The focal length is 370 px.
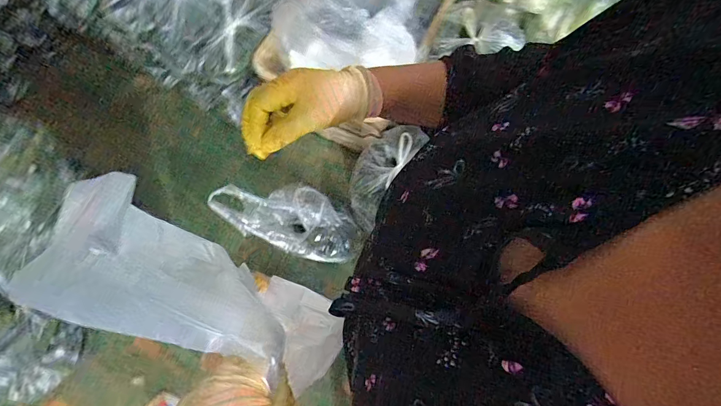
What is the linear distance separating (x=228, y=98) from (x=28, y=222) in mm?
685

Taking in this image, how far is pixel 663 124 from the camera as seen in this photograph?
0.784ft

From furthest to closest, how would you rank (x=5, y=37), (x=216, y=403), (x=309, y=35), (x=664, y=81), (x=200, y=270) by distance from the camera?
(x=5, y=37), (x=309, y=35), (x=200, y=270), (x=216, y=403), (x=664, y=81)

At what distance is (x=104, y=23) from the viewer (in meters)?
1.300

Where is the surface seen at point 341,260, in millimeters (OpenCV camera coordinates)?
(-70, 205, 1315)

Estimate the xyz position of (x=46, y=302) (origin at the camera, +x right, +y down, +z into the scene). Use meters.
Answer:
(-0.266, 0.084, 0.309)

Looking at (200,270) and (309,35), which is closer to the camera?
(200,270)

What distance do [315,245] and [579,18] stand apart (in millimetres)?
1252

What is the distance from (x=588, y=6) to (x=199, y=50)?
1363mm

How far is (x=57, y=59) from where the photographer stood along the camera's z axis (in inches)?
56.30

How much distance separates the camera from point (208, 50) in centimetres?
121.3

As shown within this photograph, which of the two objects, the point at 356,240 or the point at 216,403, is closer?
the point at 216,403

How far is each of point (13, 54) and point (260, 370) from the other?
178.0cm

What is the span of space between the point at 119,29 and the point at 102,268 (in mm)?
1373

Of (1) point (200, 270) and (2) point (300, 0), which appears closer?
(1) point (200, 270)

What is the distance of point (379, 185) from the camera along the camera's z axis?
1.195m

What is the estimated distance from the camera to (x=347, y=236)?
1323 millimetres

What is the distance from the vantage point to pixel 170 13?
3.855 feet

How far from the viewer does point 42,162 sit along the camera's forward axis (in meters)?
0.919

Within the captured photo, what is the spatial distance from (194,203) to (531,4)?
4.800 ft

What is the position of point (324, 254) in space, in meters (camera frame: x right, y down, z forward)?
(-0.130, 0.183, 1.299)

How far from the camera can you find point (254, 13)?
121.0 centimetres

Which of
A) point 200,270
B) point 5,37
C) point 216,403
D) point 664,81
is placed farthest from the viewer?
point 5,37
